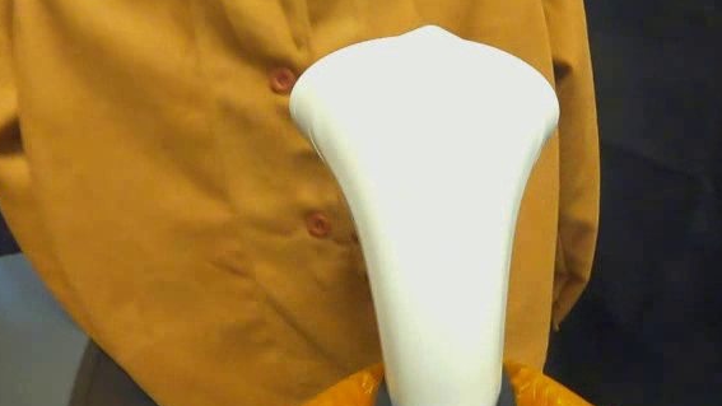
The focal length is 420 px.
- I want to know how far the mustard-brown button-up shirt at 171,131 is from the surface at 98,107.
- ~2.1 inches
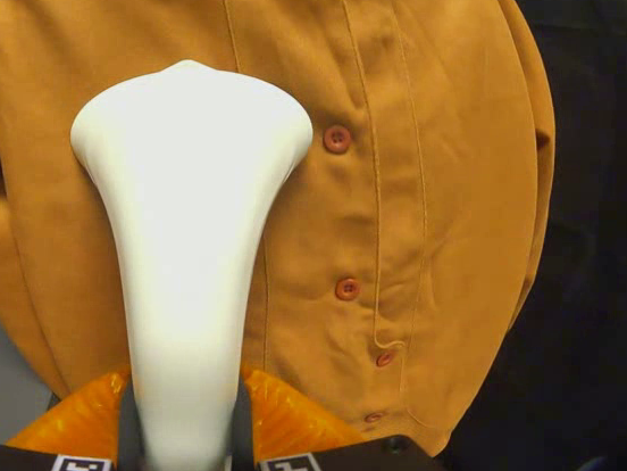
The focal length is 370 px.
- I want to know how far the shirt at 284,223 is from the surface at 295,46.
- ~4.5 inches
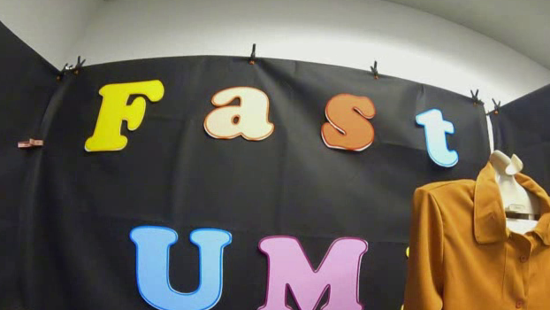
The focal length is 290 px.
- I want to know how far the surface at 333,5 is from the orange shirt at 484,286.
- ~75.1 inches
